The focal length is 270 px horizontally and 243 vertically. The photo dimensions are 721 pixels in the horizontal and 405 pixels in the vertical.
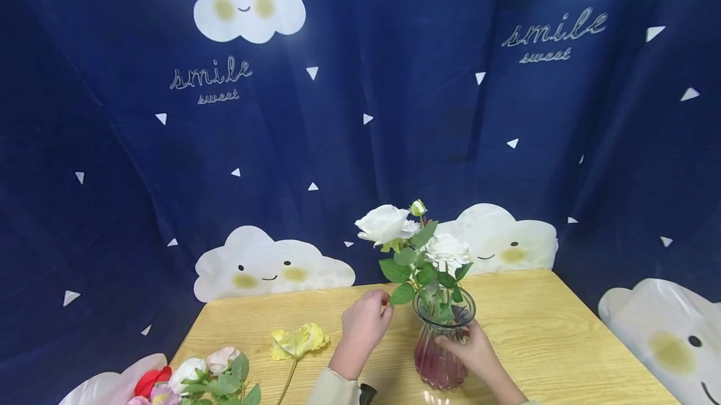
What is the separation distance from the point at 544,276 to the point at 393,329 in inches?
17.35

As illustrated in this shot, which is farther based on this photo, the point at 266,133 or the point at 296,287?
the point at 296,287

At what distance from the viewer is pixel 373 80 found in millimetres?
481

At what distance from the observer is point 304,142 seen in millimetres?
560

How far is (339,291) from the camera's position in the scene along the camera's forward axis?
2.531 feet

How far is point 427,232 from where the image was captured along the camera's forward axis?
43.4 cm

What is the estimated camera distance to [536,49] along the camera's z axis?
485 millimetres

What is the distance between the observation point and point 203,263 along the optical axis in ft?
2.347

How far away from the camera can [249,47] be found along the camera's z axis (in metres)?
0.484

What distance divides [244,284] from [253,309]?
0.080 metres

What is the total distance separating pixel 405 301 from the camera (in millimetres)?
447

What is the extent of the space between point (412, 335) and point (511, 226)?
0.377 meters

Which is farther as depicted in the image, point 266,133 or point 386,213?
point 266,133

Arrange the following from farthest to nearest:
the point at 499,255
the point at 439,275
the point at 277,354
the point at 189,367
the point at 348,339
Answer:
the point at 499,255 > the point at 277,354 > the point at 189,367 > the point at 439,275 > the point at 348,339

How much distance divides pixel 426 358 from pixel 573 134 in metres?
0.566

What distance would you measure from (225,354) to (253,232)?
30.3 cm

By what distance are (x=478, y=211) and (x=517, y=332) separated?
0.308m

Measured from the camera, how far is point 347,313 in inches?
16.55

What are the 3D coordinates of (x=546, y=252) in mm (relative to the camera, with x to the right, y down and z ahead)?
(502, 148, 718)

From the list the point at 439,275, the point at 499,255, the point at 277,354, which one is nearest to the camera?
the point at 439,275

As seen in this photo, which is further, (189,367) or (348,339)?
(189,367)

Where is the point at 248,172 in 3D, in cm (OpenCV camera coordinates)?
(-24.3, -7.4, 60.2)

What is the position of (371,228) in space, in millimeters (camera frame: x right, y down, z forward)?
(22, 44, 400)
